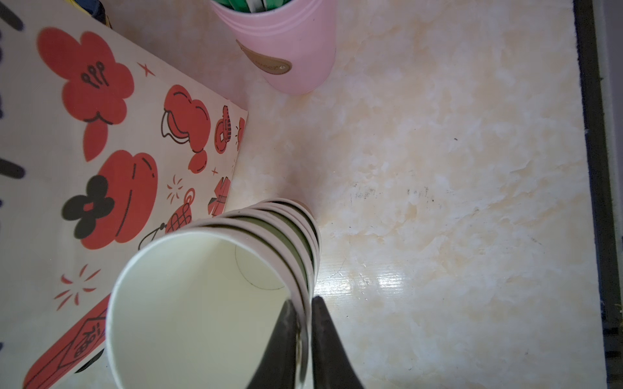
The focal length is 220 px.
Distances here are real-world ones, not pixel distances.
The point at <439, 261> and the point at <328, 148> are 201 millimetres apart.
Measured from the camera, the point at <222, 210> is 290 millimetres away.
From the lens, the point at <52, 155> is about 91 millimetres away.
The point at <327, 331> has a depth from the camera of 72 millimetres.
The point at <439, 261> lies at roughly 286 millimetres from the camera.
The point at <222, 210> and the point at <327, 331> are 246 millimetres apart.
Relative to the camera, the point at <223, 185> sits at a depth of 264 millimetres.
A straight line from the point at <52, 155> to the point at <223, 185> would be 174 millimetres long.
